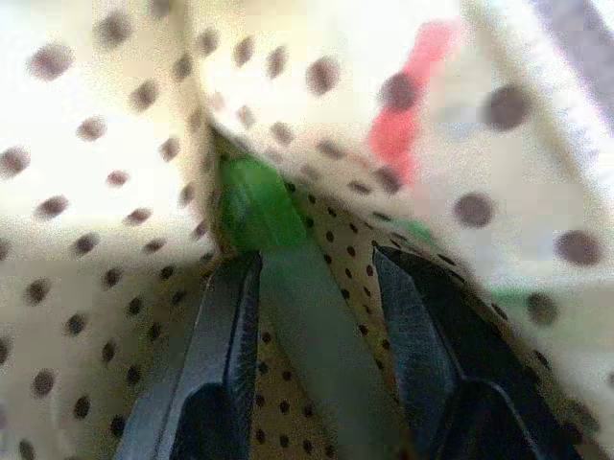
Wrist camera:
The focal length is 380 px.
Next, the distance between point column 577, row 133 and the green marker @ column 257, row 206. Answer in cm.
Straight line: 7.0 cm.
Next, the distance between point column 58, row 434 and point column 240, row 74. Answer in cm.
Straight line: 7.0 cm.
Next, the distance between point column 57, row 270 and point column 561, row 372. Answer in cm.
Straight line: 8.6 cm.
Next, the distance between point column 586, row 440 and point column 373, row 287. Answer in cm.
Straight line: 6.0 cm.
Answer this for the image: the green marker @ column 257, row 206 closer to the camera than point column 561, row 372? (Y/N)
N.
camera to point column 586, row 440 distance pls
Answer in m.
It's 0.061 m away.
